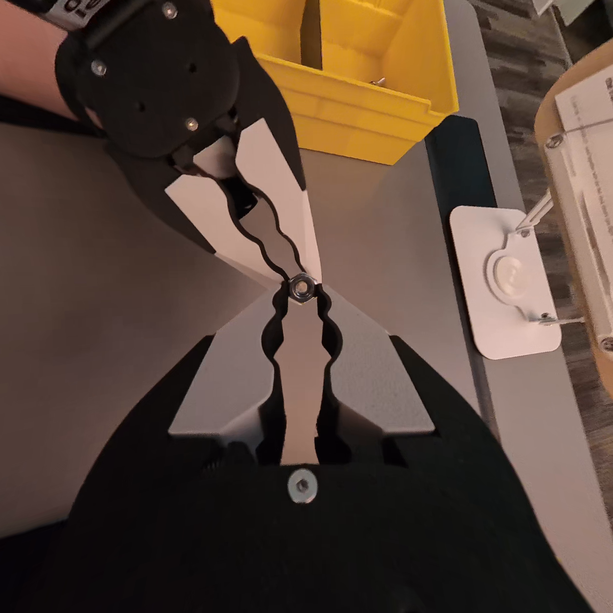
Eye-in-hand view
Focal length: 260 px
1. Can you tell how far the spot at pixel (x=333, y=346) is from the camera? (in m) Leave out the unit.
0.102
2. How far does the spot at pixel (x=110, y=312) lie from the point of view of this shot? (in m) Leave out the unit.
0.242
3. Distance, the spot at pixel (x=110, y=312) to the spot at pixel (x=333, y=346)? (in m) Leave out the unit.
0.240
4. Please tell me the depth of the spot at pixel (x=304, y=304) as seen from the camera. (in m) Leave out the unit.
0.295
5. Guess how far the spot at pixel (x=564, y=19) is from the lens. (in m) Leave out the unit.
2.148
